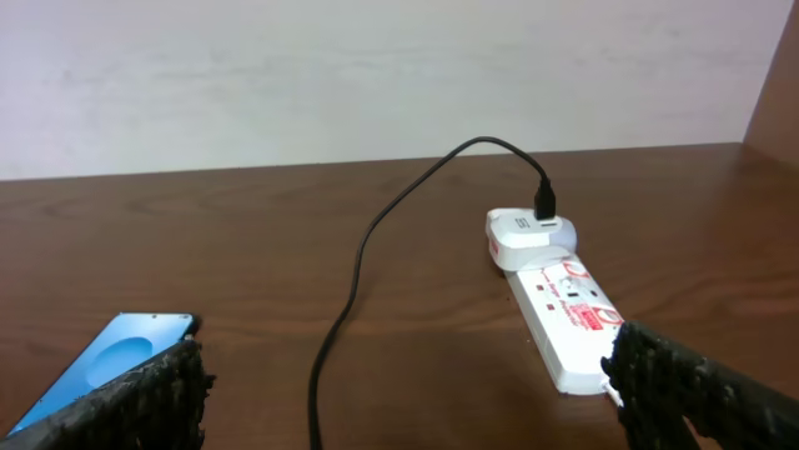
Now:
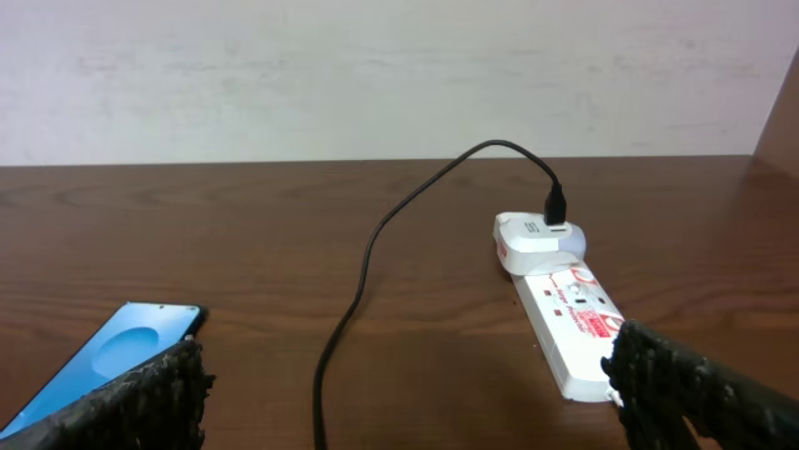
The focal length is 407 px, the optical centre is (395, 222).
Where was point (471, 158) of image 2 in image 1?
[459, 155]
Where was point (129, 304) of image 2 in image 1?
[121, 315]
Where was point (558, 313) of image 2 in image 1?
[551, 307]
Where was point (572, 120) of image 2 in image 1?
[561, 114]
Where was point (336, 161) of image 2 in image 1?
[328, 164]
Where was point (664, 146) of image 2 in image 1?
[654, 137]
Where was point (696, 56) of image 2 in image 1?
[681, 46]
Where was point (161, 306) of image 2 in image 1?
[154, 316]
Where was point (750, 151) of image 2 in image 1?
[740, 139]
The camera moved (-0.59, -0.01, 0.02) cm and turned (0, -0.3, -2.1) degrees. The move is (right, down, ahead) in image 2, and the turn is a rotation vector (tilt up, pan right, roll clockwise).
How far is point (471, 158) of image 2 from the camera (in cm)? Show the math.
Same point in image 1: (459, 155)
Lens distortion: small
Without the rotation = (459, 155) rotated by (0, 0.3, 2.1) degrees = (464, 157)
Shift in x = 464 - 471 = -7 px, too small to triangulate
Depth ~ 61.8 cm
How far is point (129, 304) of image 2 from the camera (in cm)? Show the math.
Same point in image 1: (121, 315)
Lens distortion: small
Without the rotation = (121, 315) rotated by (0, 0.3, 2.1) degrees = (121, 305)
Shift in x = 121 - 129 = -8 px, too small to triangulate
Depth ~ 33.9 cm
